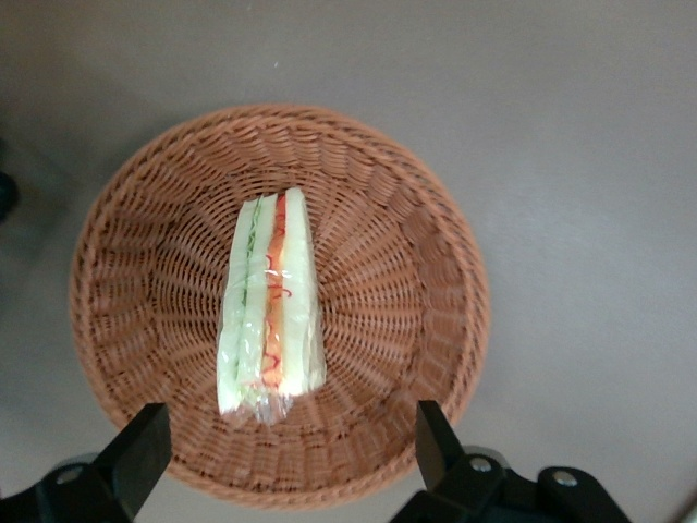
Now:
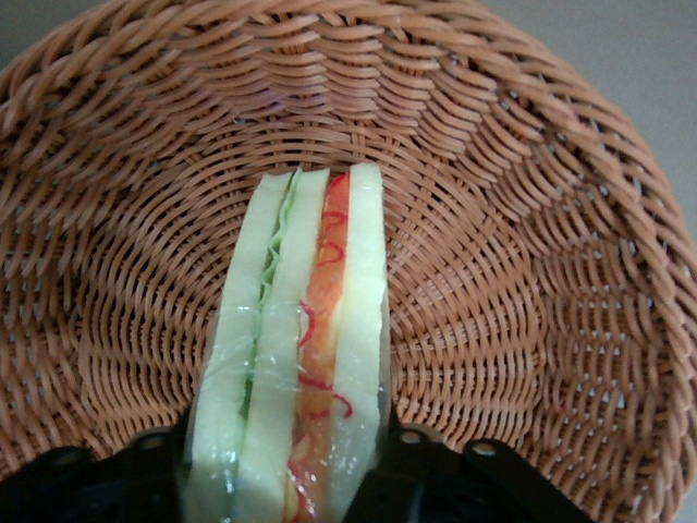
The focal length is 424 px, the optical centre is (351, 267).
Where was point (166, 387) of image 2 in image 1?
[207, 331]
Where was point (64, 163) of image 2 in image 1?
[143, 212]
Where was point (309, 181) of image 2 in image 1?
[267, 201]
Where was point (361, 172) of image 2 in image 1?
[291, 193]
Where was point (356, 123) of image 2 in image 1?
[289, 167]
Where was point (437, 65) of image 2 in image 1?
[315, 138]
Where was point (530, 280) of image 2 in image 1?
[401, 237]
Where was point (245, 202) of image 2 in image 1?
[236, 217]
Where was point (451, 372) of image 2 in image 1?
[364, 295]
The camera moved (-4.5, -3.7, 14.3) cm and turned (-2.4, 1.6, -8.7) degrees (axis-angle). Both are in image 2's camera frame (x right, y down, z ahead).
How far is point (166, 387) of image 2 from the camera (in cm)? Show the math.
Match in image 1: (207, 331)
Lens distortion: small
Corrected for the turn = (207, 331) rotated by (2.4, -1.6, 8.7) degrees = (188, 290)
Disparity in y = 290 - 387 = -97 px
Pixels from centre = 290 - 267 = 23 px
Depth = (focal length * move down - pixels from centre * move ahead) / disparity = (424 * (-3.7) - 23 * 14.3) / (-97) = (-1568.8 - 328.9) / (-97) = -1897.7 / (-97) = 19.6 cm
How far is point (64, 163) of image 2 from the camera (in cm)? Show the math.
Match in image 1: (143, 212)
Lens distortion: small
Corrected for the turn = (143, 212) rotated by (2.4, -1.6, 8.7) degrees = (139, 160)
Disparity in x = 139 - 64 = 75 px
Pixels from centre = 139 - 351 = -212 px
Depth = (focal length * move right - pixels from centre * move ahead) / disparity = (424 * (-4.5) - (-212) * 14.3) / 75 = (-1908 - (-3031.6)) / 75 = 1123.6 / 75 = 15.0 cm
